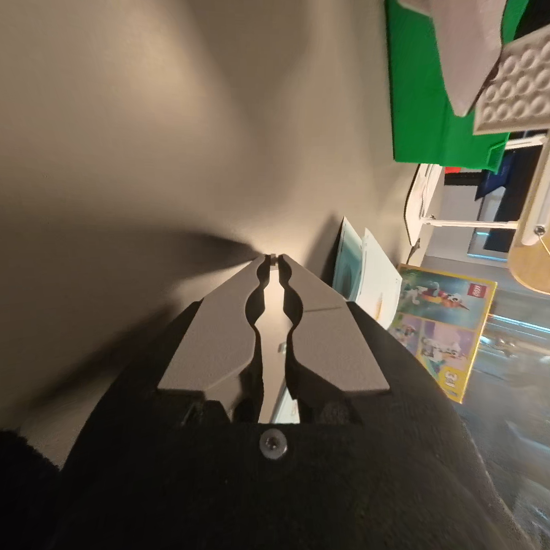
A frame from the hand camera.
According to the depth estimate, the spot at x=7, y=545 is 7.1 cm from the camera.
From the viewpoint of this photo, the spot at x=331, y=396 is 6.4 cm away.
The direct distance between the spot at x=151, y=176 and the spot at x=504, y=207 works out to 206.3 cm.
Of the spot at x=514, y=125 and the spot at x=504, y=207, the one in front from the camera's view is the spot at x=514, y=125.
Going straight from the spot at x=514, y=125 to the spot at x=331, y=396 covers 13.5 cm.
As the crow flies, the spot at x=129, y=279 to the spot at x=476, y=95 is 17.9 cm.
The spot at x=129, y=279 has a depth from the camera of 9.9 cm.
